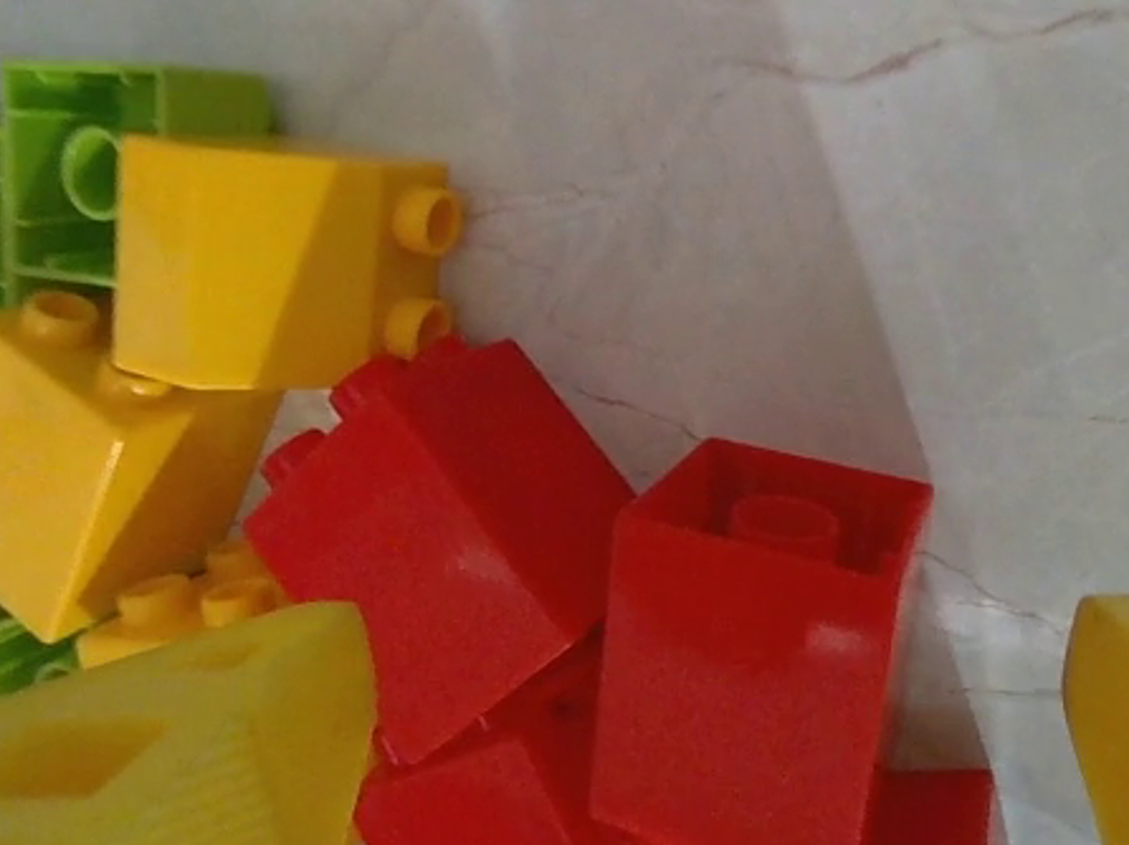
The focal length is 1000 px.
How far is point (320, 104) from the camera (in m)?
0.15
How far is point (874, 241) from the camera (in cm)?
12.7
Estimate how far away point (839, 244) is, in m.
0.13
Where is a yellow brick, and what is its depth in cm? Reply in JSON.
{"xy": [79, 481], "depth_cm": 13.7}
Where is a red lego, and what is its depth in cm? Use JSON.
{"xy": [758, 570], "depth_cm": 10.5}
